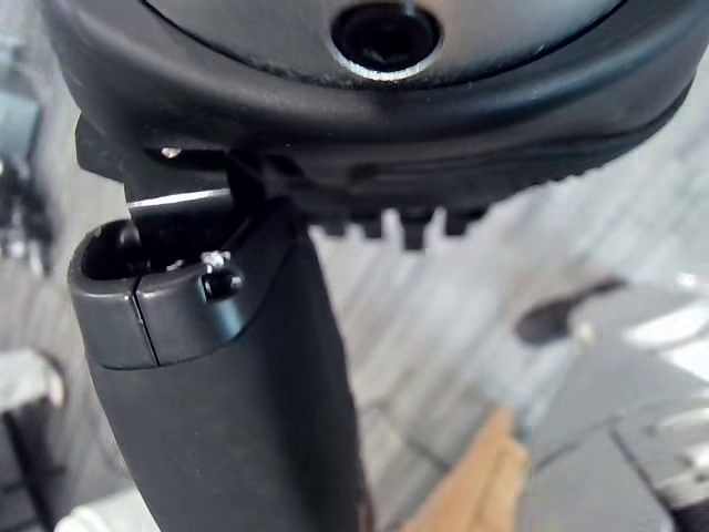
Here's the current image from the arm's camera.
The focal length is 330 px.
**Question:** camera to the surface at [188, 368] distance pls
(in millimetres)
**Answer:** 55 millimetres

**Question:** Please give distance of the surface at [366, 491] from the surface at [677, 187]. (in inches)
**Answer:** 26.5 inches

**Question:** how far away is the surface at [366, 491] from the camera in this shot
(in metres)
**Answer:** 0.102 metres

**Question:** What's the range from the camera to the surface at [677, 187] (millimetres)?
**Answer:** 517 millimetres

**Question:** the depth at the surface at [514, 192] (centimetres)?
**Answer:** 7.5 centimetres

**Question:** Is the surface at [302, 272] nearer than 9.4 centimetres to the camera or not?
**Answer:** yes

